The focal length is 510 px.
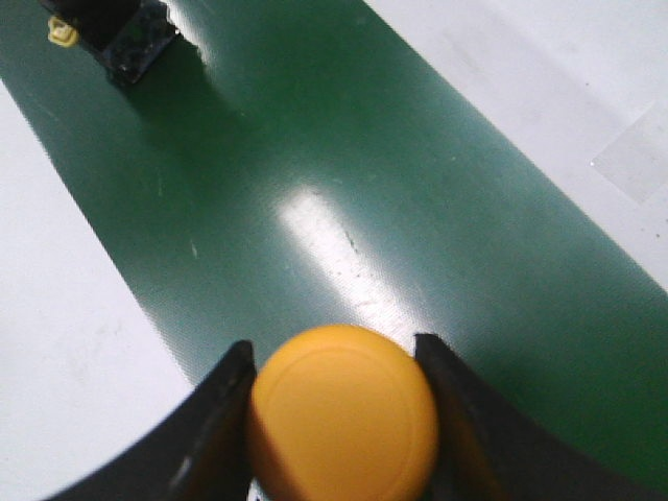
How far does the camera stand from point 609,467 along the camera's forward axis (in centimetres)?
15.7

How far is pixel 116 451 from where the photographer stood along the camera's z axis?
26.1 cm

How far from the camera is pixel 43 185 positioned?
1.027 ft

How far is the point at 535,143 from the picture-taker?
0.262m

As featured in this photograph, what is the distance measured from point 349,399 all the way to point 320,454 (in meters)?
0.011

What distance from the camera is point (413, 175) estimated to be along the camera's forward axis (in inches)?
7.65

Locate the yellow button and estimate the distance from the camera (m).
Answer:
(342, 414), 0.094 m

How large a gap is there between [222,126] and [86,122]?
0.065 metres

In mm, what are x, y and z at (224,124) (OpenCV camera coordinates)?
(-45, -48, 217)

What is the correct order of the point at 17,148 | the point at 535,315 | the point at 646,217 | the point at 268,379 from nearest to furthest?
the point at 268,379 < the point at 535,315 < the point at 646,217 < the point at 17,148

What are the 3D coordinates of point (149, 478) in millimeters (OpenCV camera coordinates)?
(-23, 31, 67)

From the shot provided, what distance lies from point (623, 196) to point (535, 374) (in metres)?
0.125

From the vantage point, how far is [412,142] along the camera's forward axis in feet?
0.649

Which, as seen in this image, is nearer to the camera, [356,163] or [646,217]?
[356,163]

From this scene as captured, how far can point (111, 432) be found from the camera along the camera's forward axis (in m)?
0.264

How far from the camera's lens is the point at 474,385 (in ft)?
0.298

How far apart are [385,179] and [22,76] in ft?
0.597

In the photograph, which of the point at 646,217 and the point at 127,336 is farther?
the point at 127,336
